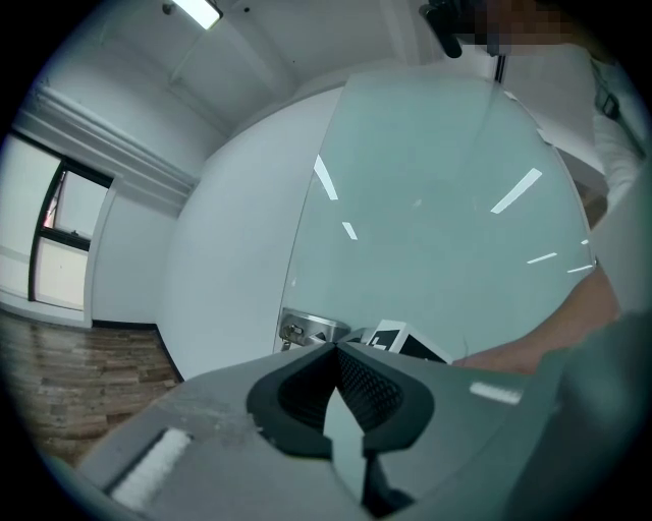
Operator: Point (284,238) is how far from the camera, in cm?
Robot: About 44 cm
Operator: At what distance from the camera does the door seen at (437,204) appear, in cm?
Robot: About 27 cm
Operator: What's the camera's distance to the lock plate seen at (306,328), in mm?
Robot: About 322 mm
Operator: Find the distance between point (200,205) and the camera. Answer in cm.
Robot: About 103 cm
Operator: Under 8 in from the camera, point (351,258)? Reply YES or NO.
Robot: NO
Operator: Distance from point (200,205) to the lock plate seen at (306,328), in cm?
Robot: About 140 cm
